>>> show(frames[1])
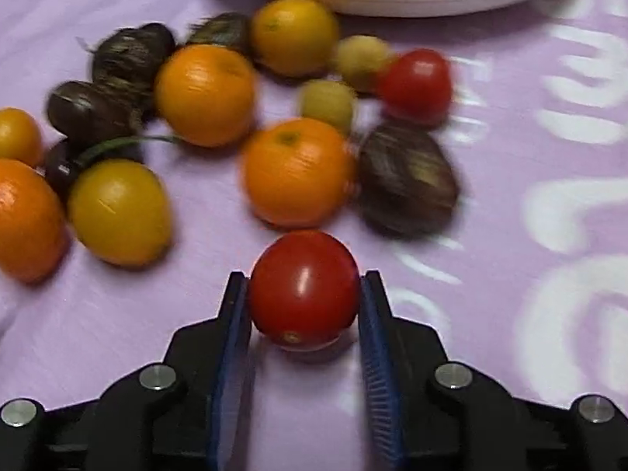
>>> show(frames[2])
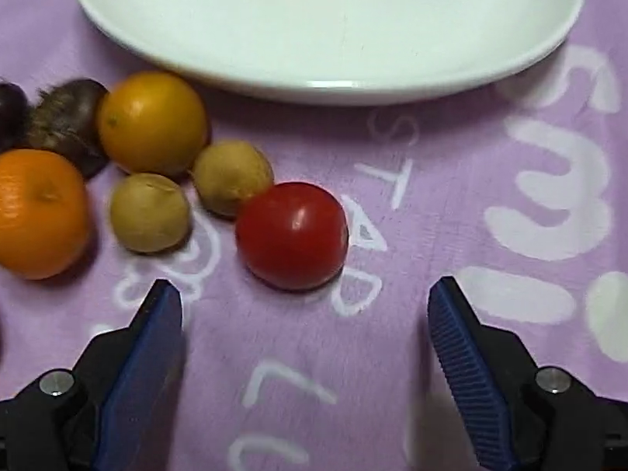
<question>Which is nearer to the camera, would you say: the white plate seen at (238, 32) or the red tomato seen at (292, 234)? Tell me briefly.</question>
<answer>The red tomato is closer.</answer>
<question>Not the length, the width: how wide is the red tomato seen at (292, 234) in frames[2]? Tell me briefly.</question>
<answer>Something like 0.032 meters.</answer>
